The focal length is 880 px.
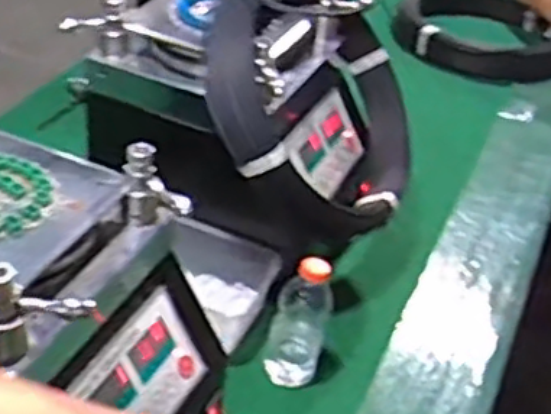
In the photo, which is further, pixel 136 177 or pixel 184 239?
pixel 184 239

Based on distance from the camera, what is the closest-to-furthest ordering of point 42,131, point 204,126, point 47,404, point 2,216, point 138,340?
point 47,404 → point 2,216 → point 138,340 → point 204,126 → point 42,131

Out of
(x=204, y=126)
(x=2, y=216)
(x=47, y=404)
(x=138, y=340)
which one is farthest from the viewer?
(x=204, y=126)

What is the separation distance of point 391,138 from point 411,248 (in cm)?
13.6

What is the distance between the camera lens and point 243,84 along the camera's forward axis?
2.815 feet

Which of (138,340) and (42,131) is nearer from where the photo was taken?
(138,340)

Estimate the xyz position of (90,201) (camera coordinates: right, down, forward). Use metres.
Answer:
(-0.141, -0.004, 0.667)

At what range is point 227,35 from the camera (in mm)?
866

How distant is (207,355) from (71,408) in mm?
333

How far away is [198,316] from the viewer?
0.766m

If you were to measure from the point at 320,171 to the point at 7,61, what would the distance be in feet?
4.702

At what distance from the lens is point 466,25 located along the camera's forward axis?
1798 mm

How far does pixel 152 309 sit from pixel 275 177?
21.4 cm

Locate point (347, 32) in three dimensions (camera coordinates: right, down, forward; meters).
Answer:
(0.085, -0.205, 1.044)

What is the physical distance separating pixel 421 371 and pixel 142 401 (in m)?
0.361

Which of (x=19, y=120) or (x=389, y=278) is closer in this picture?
(x=389, y=278)

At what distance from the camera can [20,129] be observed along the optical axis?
125.0 cm

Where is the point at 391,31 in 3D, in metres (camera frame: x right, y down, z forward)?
(0.210, -0.320, 1.617)

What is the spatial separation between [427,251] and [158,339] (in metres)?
0.495

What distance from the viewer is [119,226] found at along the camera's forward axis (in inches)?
27.23

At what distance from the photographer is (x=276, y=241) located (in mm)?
939

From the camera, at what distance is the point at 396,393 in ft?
3.028

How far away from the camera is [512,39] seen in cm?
175.9
